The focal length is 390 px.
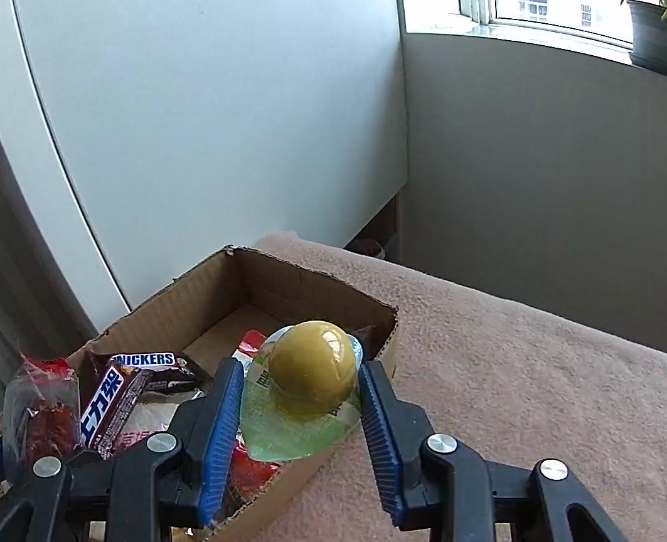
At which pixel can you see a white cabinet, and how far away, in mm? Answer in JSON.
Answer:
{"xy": [201, 95], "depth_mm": 314}

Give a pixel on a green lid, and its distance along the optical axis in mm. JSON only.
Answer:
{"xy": [310, 377], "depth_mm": 102}

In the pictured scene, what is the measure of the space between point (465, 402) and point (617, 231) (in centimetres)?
57.2

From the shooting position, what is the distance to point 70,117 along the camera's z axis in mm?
216

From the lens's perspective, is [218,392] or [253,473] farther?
[253,473]

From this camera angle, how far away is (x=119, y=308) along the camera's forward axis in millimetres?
294

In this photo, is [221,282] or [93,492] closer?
[93,492]

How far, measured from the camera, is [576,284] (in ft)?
2.225

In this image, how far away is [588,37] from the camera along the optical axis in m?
0.896

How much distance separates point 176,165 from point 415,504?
0.329m

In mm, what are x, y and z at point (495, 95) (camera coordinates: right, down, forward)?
(289, -304, 584)

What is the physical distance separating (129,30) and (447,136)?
1.934 feet

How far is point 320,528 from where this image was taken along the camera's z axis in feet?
0.606

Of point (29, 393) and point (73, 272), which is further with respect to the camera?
point (73, 272)

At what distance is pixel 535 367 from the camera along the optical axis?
0.847 ft

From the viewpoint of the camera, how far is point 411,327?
0.306m

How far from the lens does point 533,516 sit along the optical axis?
5.9 cm

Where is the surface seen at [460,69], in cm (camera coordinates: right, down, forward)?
(23.1, -35.2, 59.3)

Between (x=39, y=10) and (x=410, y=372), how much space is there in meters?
0.376
